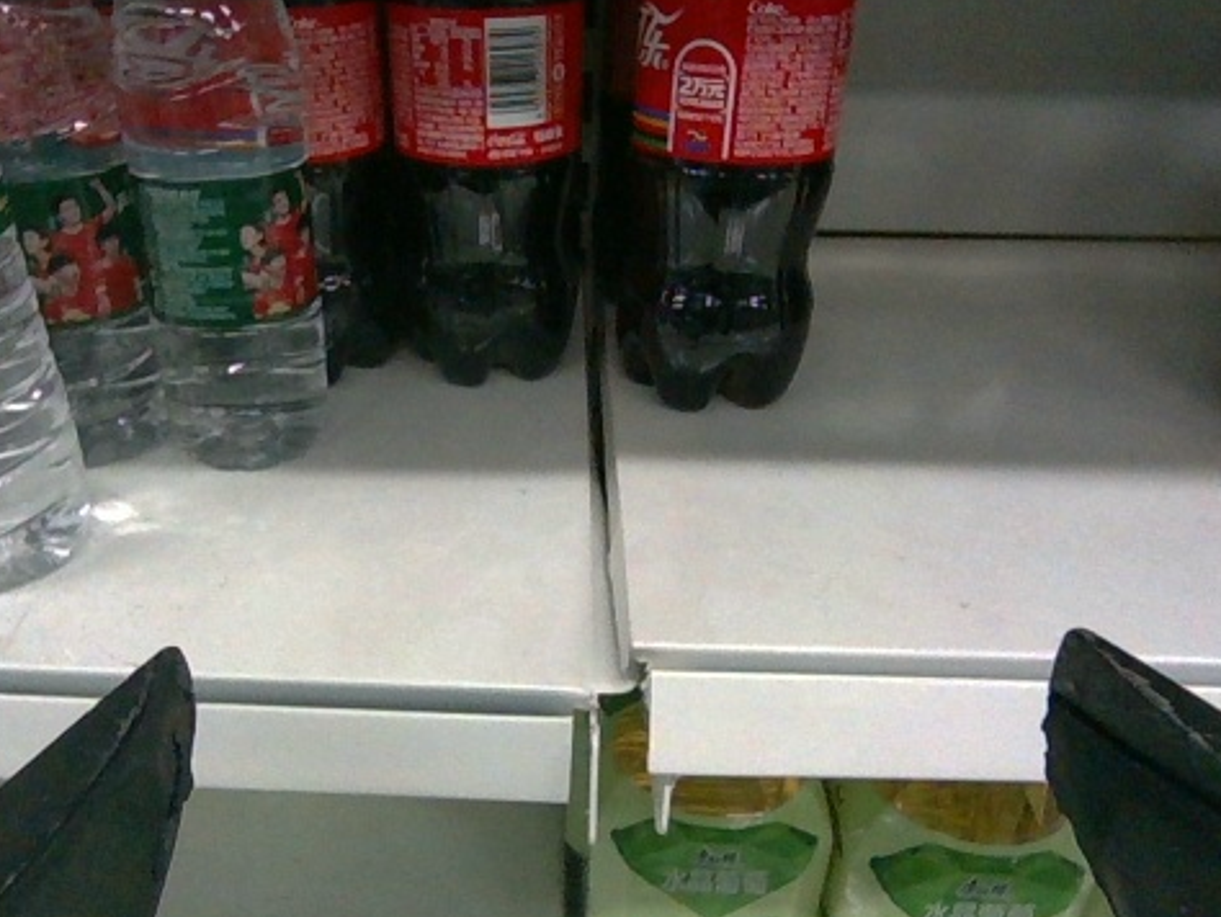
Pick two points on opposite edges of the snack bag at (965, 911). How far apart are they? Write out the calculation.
Physical size ≈ 10.3 cm
Edge pixels: (822, 908), (1074, 914)
Apparent size = sqrt((1074 - 822)^2 + (914 - 908)^2) = 252 px
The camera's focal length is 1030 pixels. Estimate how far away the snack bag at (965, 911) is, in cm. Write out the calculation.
Distance = focal length * physical size / apparent size = 1030 * 10.3 / 252 = 42.1 cm
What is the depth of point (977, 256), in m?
0.570
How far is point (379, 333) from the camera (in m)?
0.469
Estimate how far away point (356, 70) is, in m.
0.398
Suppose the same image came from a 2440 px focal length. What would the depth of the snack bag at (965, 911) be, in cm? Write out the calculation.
Distance = focal length * physical size / apparent size = 2440 * 10.3 / 252 = 99.7 cm
